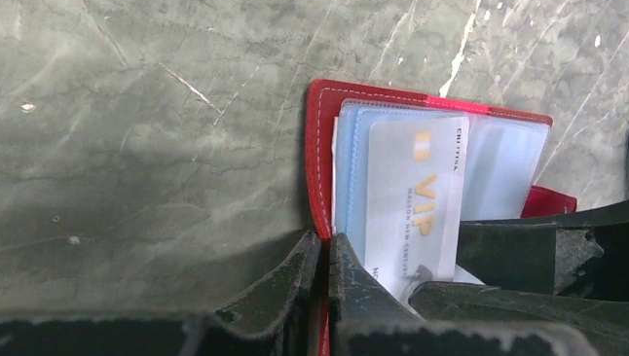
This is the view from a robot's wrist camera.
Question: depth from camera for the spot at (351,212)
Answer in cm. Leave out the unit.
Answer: 15.8

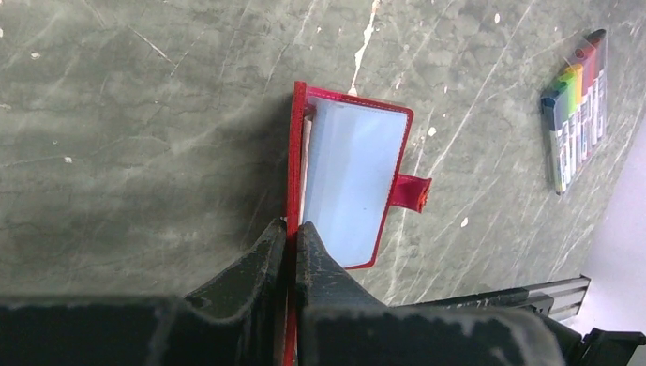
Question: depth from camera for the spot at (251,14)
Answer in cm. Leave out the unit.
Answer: 16.9

